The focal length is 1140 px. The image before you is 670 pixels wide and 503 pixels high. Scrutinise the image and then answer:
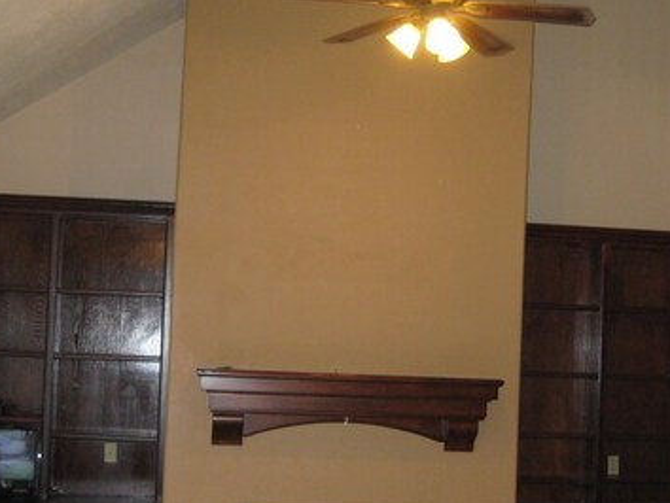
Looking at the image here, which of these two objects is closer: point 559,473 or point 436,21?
point 436,21

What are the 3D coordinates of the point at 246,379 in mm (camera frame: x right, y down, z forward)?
(-434, 635, 5701)

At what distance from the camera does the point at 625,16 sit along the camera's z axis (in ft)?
24.0

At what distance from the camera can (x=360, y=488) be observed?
19.5 ft

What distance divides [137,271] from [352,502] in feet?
6.23

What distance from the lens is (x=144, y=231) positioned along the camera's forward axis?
265 inches

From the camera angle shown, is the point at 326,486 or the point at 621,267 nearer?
the point at 326,486

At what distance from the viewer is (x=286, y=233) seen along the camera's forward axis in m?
5.97

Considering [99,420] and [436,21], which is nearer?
[436,21]

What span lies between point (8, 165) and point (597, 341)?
366 cm

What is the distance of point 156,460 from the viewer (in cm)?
678

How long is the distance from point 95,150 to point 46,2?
197 centimetres

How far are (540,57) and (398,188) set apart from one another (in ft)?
5.82

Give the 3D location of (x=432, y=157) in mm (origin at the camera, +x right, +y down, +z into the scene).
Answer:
(519, -497, 6071)

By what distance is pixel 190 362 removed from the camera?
19.4 feet

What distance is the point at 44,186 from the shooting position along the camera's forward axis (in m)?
6.91

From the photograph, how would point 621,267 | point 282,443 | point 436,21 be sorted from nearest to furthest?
point 436,21, point 282,443, point 621,267

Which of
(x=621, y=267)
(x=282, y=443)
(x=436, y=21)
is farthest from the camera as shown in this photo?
(x=621, y=267)

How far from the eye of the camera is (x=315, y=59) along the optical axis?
606 cm

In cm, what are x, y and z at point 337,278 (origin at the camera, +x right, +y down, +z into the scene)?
(2, 14, 599)

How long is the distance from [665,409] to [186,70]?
3589mm

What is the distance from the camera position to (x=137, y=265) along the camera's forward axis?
6.75 m

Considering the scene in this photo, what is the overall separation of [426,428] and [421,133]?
5.11ft
